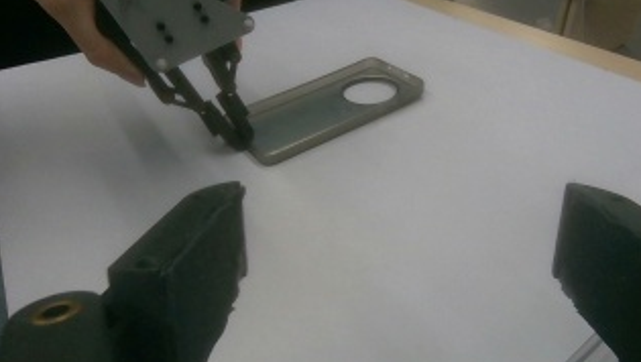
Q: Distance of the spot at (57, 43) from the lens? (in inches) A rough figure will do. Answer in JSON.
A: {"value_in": 38}
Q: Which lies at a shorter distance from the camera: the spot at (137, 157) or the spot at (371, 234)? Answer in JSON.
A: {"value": "spot at (371, 234)"}
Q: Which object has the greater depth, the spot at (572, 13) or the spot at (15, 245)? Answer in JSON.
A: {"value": "spot at (572, 13)"}
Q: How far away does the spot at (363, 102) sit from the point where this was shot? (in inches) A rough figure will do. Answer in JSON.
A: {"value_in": 15}
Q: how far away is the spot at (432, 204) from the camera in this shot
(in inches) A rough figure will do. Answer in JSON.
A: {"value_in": 11}
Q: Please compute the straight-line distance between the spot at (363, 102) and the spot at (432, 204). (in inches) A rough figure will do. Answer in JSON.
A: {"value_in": 6}
